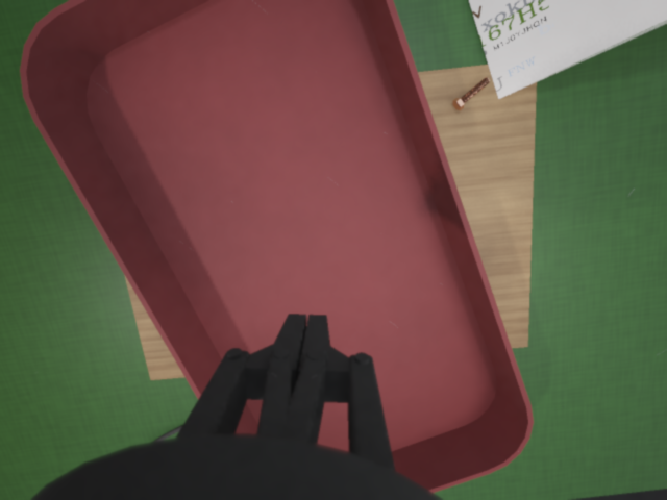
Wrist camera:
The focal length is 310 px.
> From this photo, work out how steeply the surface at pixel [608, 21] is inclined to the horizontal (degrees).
38 deg
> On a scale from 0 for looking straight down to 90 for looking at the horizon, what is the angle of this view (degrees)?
12 deg
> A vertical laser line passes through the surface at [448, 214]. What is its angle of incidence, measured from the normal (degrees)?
90 deg
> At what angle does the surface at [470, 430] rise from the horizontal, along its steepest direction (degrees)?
90 deg
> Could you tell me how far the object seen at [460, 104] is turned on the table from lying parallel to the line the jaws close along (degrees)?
42 deg
